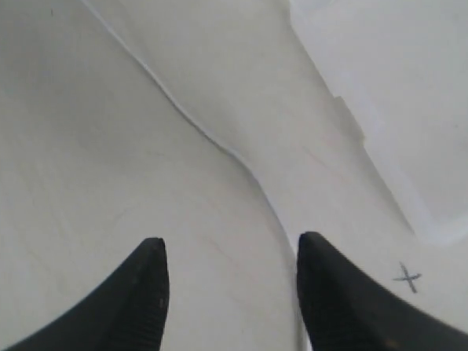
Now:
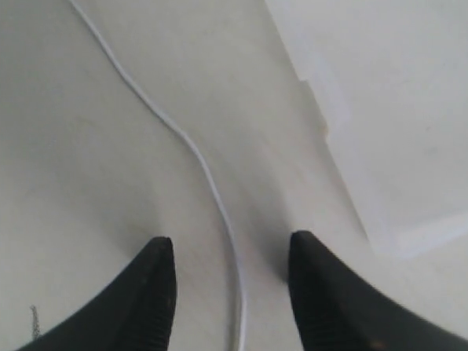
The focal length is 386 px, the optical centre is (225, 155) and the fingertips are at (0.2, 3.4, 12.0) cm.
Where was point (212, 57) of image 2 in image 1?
[254, 86]
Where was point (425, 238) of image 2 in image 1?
[466, 225]
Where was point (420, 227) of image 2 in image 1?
[460, 216]
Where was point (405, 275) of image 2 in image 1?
[451, 260]
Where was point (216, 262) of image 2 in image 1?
[278, 264]
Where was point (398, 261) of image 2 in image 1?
[443, 248]
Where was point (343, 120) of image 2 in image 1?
[377, 127]
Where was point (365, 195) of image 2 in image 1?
[406, 193]
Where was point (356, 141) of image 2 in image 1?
[391, 145]
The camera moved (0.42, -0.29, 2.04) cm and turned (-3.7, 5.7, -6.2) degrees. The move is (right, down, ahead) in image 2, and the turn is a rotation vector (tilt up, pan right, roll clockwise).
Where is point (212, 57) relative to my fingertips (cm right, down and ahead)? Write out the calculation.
Same point in image 1: (254, 86)
Lens distortion: small
Corrected for the turn = (254, 86) rotated by (3.7, -5.7, 6.2) degrees = (224, 62)
Shift in x = 224 - 212 = 12 px
Pixels from centre = 224 - 225 = -1 px
Depth = (focal length * move right - pixels from centre * move ahead) / shift = (386 * 0.42 - (-1) * 2.04) / 12 = (162.12 - (-2.04)) / 12 = 164.16 / 12 = 13.7 cm
Right of the camera = (x - centre x) * depth / focal length = (212 - 225) * 13.7 / 386 = -0.5 cm
Down from the camera = (y - centre y) * depth / focal length = (57 - 155) * 13.7 / 386 = -3.5 cm
Offset = (right, down, depth) - fingertips = (-0.5, -3.5, 13.7) - (0.2, 3.4, 12.0) = (-0.7, -6.9, 1.7) cm
Would the fingertips close on that exact spot? no
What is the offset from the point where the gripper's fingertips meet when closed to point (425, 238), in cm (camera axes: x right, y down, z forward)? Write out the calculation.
Same point in image 1: (466, 225)
Lens distortion: small
Corrected for the turn = (466, 225) rotated by (3.7, -5.7, 6.2) degrees = (406, 218)
Shift in y = 218 - 238 = -20 px
Pixels from centre = 218 - 155 = 63 px
Depth = (focal length * move down - pixels from centre * move ahead) / shift = (386 * (-0.29) - 63 * 2.04) / (-20) = (-111.94 - 128.52) / (-20) = -240.46 / (-20) = 12.0 cm
Right of the camera = (x - centre x) * depth / focal length = (425 - 225) * 12.0 / 386 = 6.2 cm
Down from the camera = (y - centre y) * depth / focal length = (238 - 155) * 12.0 / 386 = 2.6 cm
Offset = (right, down, depth) - fingertips = (6.2, 2.6, 12.0) - (0.2, 3.4, 12.0) = (6.0, -0.8, 0.0) cm
Would the fingertips close on that exact spot? no
